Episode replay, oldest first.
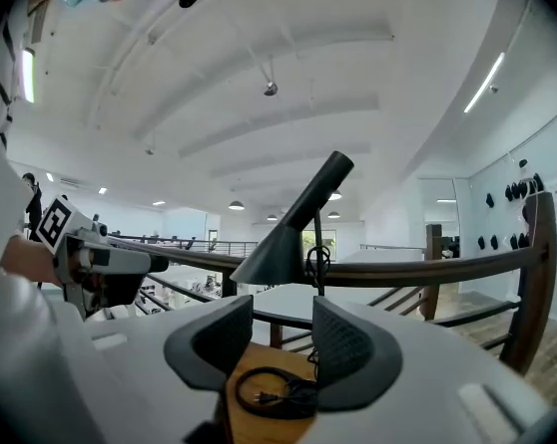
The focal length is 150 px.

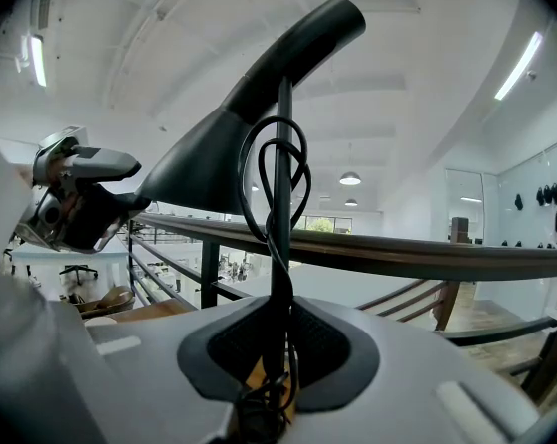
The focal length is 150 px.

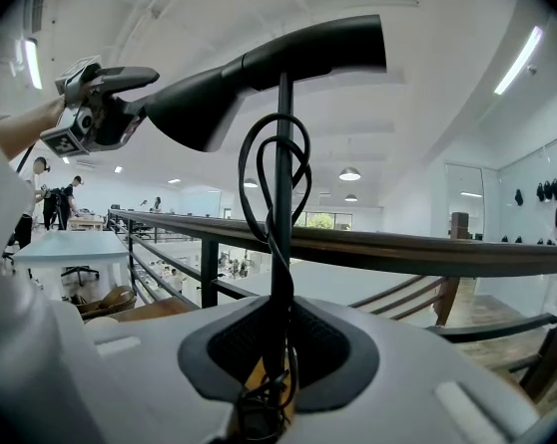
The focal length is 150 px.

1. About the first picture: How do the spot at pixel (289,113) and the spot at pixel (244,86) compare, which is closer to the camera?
The spot at pixel (244,86)
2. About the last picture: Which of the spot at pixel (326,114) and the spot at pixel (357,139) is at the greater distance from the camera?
The spot at pixel (357,139)
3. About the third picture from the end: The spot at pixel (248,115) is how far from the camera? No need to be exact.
2.8 m
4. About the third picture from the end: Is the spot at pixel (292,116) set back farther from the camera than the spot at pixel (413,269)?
Yes
